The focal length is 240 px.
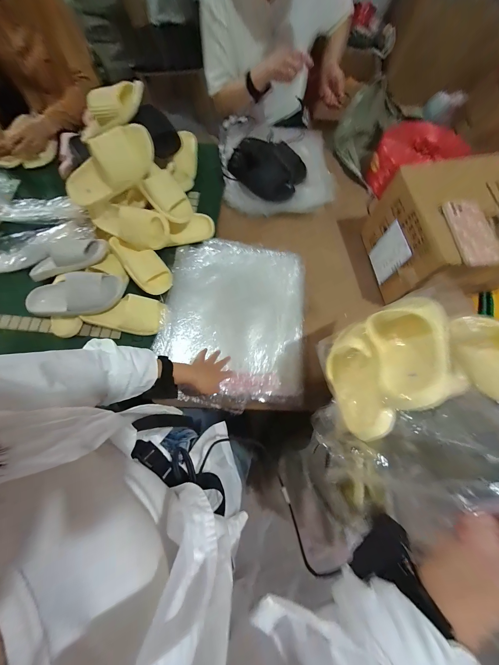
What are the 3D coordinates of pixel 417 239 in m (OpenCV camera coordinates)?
(0.399, -0.220, 0.563)

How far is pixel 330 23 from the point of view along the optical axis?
0.795m

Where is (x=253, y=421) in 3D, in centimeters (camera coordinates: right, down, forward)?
(1.9, 42.2, 112.3)

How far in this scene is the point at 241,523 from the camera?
1.291ft

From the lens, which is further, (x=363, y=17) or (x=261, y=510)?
(x=363, y=17)

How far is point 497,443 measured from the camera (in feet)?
0.833

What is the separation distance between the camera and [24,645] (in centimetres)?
13.0

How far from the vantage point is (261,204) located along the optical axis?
79.2 centimetres

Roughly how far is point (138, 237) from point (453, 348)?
0.787 meters

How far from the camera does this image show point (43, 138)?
751 millimetres

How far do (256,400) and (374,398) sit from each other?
349 millimetres

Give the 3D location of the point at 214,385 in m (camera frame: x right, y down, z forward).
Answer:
(-0.081, 0.121, 0.545)

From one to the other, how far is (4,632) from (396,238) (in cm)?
81.3

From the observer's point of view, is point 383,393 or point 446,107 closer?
point 383,393

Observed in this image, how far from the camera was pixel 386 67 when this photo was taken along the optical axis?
1525mm

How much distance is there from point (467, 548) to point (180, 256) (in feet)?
2.508

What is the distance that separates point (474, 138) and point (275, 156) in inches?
52.73

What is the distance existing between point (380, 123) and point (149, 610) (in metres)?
1.374

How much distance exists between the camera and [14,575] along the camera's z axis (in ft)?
0.484

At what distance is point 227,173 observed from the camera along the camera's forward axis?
78.0cm

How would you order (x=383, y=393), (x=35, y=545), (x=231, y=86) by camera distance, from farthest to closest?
(x=231, y=86), (x=383, y=393), (x=35, y=545)

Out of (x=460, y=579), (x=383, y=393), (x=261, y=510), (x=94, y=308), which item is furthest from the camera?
(x=261, y=510)

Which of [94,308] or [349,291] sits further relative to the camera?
[349,291]
